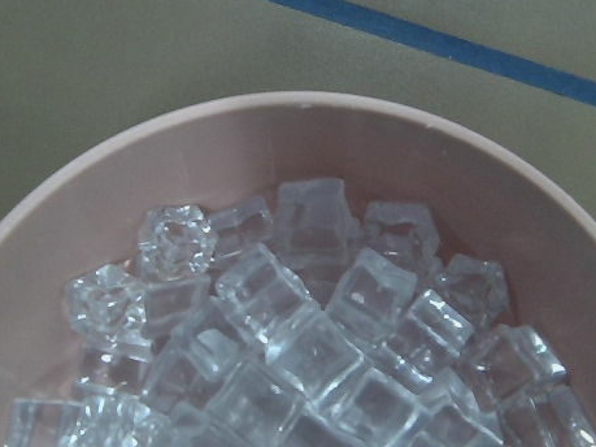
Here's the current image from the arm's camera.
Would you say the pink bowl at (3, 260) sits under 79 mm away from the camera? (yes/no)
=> No
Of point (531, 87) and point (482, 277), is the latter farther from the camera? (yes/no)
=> No
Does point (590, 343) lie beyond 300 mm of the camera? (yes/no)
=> No
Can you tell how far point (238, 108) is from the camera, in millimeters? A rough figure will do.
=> Somewhere near 154 mm.
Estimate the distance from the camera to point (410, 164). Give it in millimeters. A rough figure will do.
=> About 176 mm.
